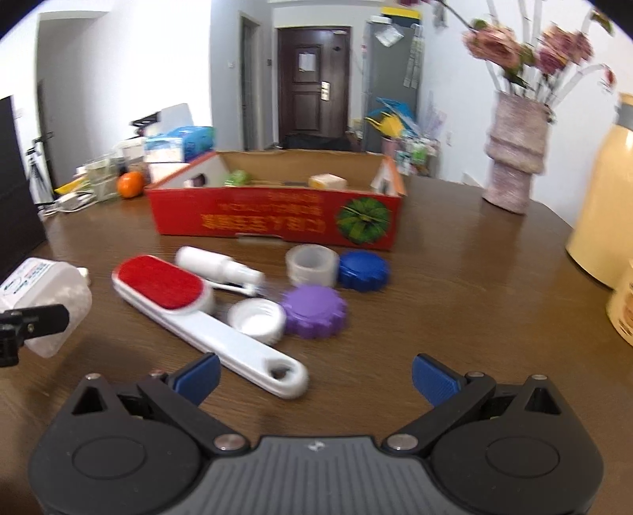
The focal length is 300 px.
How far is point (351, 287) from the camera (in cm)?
28.2
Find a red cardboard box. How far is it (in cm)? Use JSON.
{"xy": [277, 222], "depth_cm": 33.7}
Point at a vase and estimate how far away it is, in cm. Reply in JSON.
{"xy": [514, 159], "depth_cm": 42.8}
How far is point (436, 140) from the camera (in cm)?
180.1
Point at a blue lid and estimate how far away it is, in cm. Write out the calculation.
Location: (364, 269)
Opposite edges: (338, 268), (389, 275)
Span in pixels = sqrt((389 - 338)^2 + (275 - 268)^2) = 51 px
Physical span ≈ 5.0 cm
Depth = focal length * physical span / span in pixels = 300 * 5.0 / 51 = 29.4 cm
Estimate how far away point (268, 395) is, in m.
0.19
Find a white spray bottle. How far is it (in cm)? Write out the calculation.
Location: (216, 264)
Opposite edges: (214, 287), (223, 255)
Span in pixels = sqrt((223 - 214)^2 + (287 - 255)^2) = 33 px
Physical span ≈ 3.2 cm
Depth = focal length * physical span / span in pixels = 300 * 3.2 / 33 = 29.1 cm
